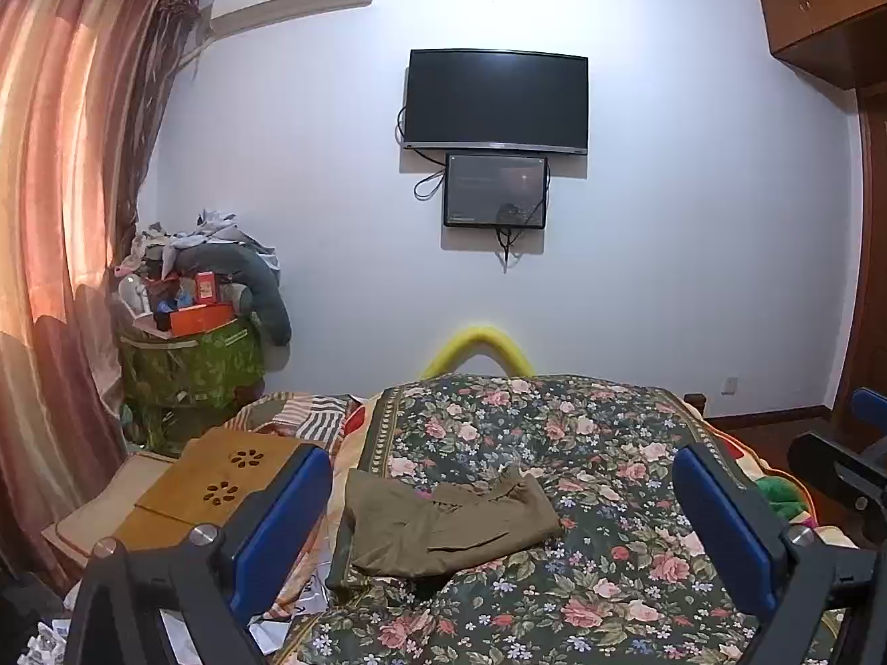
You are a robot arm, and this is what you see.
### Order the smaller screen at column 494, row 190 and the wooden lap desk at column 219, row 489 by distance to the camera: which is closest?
wooden lap desk

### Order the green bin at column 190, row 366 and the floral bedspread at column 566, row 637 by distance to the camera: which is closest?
floral bedspread

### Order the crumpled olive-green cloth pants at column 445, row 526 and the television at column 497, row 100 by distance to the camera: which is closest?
crumpled olive-green cloth pants

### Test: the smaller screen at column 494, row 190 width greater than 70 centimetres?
nope

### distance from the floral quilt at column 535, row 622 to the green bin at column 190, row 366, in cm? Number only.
148.7

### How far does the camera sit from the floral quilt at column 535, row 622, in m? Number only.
0.365

